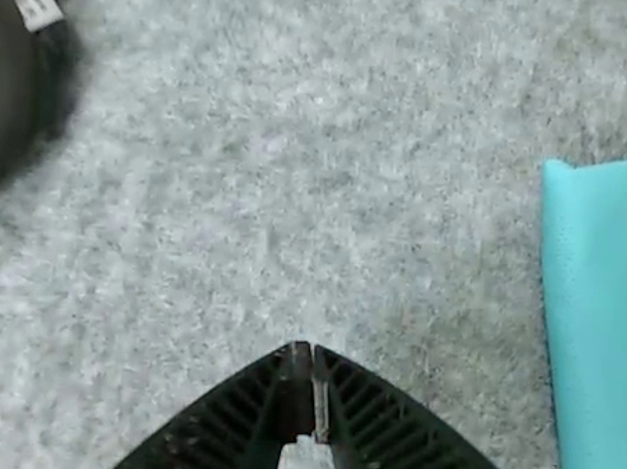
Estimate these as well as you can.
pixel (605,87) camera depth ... 15.9cm.
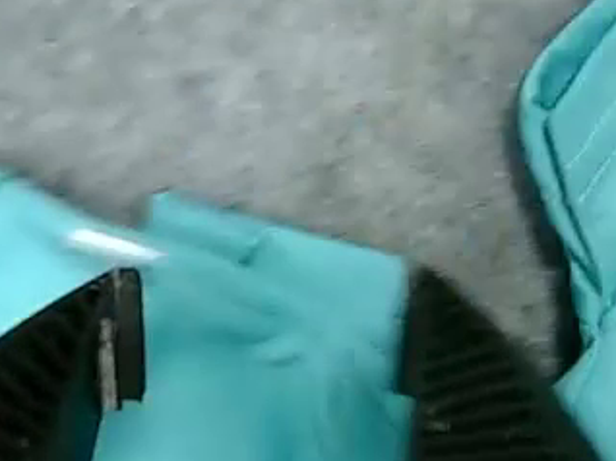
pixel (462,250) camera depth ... 17.8cm.
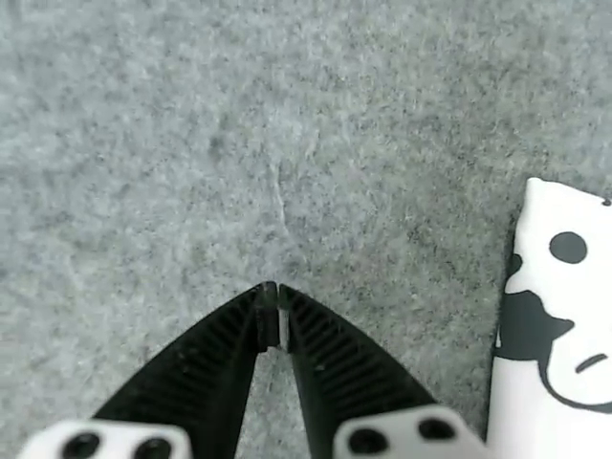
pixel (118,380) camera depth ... 13.7cm.
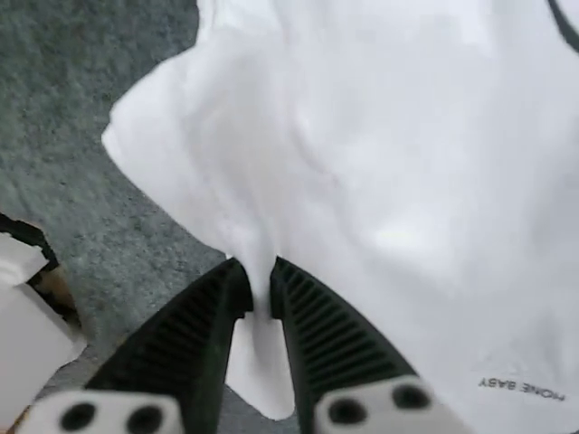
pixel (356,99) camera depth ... 12.6cm.
